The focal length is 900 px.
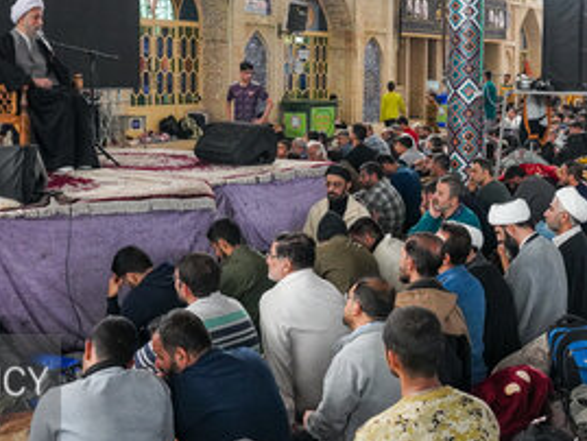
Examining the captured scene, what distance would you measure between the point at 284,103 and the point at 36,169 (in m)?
9.11

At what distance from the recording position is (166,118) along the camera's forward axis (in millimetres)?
11729

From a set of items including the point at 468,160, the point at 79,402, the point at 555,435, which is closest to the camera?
the point at 79,402

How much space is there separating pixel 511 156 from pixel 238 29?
201 inches

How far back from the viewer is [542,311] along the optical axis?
410 cm

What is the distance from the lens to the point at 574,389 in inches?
141

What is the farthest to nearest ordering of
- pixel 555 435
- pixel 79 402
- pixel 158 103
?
pixel 158 103, pixel 555 435, pixel 79 402

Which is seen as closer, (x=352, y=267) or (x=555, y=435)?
(x=555, y=435)

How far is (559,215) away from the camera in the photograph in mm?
4695

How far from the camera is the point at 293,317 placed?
3.42 meters

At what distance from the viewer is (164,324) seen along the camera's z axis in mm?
2646

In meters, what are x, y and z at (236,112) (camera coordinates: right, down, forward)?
(-0.62, -1.18, 9.77)

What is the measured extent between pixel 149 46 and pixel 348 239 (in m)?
7.98

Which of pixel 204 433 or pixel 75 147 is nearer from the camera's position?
pixel 204 433

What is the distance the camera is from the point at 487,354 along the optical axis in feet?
12.7

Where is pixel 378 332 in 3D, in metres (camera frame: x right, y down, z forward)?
(0.26, 0.34, 2.87)

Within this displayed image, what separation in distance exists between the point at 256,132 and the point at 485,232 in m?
1.80

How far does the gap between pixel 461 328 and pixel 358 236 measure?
62.6 inches

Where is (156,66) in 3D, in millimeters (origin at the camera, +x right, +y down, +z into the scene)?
(-1824, -2039, 11761)

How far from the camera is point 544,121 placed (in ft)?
38.2

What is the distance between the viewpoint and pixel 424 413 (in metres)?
2.17

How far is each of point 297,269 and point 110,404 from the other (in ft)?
4.26

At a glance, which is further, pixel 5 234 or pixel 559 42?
pixel 559 42
